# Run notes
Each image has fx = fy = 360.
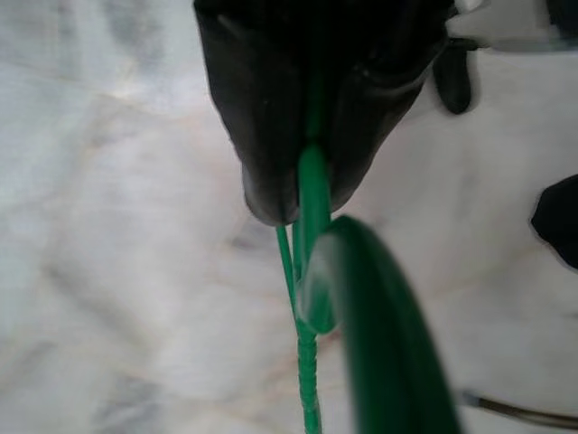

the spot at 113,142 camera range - 62.8 cm
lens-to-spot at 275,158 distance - 6.9 cm
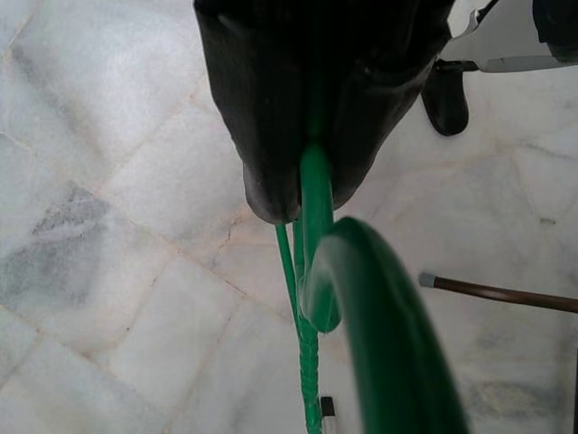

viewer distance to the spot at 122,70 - 63.2 cm
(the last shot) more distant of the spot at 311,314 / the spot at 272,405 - The spot at 272,405
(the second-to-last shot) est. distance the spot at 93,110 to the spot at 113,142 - 6.4 cm
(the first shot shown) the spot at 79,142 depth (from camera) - 62.7 cm
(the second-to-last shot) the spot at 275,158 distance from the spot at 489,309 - 89.1 cm
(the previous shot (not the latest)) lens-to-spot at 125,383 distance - 70.8 cm
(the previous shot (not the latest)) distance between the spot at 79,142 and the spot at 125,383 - 47.2 cm
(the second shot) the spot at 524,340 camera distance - 68.3 cm
